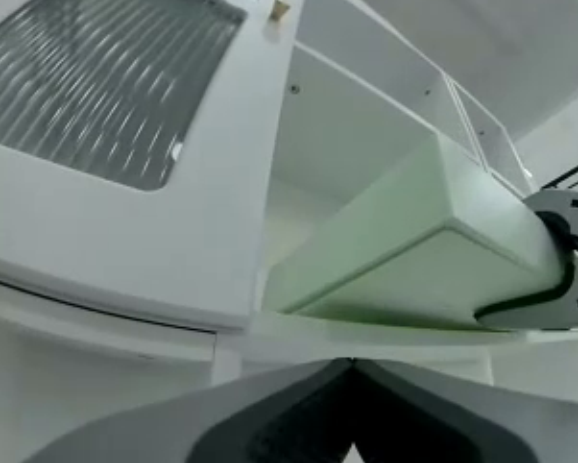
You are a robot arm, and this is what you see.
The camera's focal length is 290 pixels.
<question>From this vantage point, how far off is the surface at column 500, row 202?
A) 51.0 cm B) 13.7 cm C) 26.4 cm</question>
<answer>B)</answer>
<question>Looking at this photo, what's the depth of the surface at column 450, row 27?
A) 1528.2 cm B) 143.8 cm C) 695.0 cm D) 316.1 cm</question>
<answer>D)</answer>
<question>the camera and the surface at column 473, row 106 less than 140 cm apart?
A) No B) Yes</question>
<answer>B)</answer>
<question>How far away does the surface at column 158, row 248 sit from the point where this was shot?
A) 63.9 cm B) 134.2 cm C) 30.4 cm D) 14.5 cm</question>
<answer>D)</answer>
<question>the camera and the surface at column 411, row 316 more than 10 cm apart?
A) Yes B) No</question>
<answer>A)</answer>
